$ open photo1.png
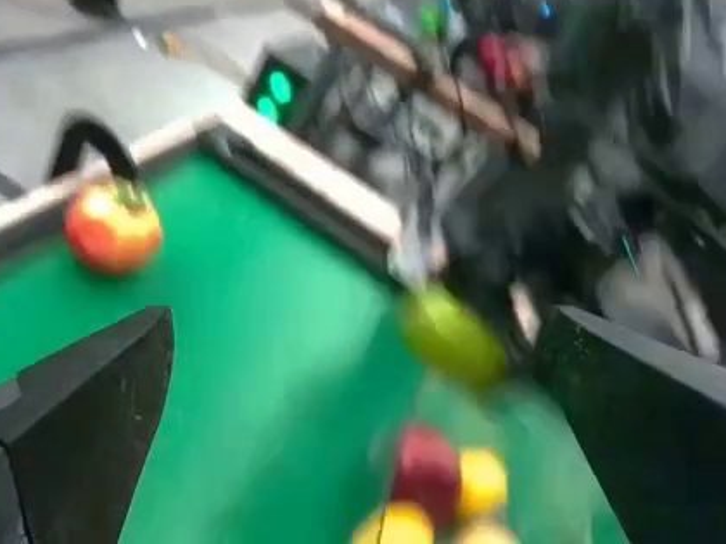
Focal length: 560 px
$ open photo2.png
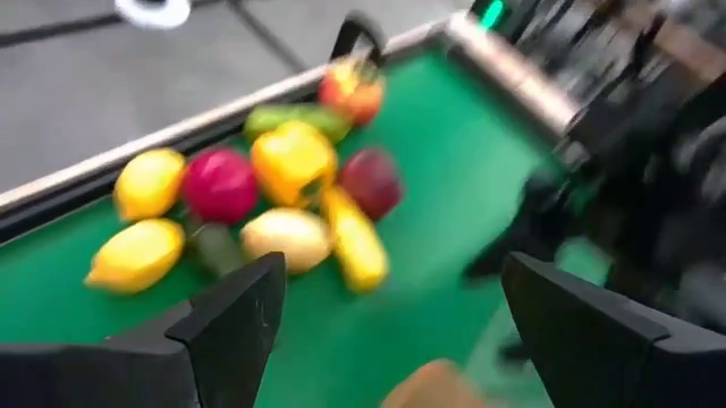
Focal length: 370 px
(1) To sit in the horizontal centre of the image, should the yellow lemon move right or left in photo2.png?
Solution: right
